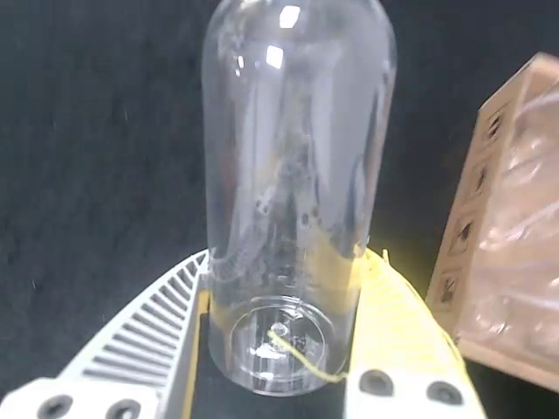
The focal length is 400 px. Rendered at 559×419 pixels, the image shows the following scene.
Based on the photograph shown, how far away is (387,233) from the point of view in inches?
9.44

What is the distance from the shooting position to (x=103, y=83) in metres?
0.27

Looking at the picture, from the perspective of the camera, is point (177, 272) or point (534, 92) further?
point (534, 92)

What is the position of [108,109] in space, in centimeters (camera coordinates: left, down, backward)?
(10.4, -6.1, -25.8)

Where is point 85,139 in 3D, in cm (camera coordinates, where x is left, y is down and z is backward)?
(11.7, -4.1, -25.3)

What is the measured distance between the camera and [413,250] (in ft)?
0.78

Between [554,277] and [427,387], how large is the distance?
196 mm

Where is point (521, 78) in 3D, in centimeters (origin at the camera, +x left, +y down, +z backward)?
(-14.1, -6.9, -22.1)

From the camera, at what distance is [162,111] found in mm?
257

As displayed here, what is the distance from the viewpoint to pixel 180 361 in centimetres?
8.7

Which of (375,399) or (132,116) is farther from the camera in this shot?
(132,116)

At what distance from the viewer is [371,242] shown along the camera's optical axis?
238 millimetres

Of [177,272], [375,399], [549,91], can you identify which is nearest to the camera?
[375,399]

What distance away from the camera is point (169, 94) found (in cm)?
26.0

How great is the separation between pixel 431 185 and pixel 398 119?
0.05 meters

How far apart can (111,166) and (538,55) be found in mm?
294

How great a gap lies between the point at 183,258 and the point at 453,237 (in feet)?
0.52

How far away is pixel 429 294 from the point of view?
23.0 centimetres

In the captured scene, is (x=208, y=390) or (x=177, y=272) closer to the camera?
(x=177, y=272)

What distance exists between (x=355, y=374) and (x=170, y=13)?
27.6 cm

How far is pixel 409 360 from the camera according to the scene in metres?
0.08

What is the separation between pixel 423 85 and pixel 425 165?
55 millimetres

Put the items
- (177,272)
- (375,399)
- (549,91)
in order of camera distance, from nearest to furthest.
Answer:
(375,399) < (177,272) < (549,91)
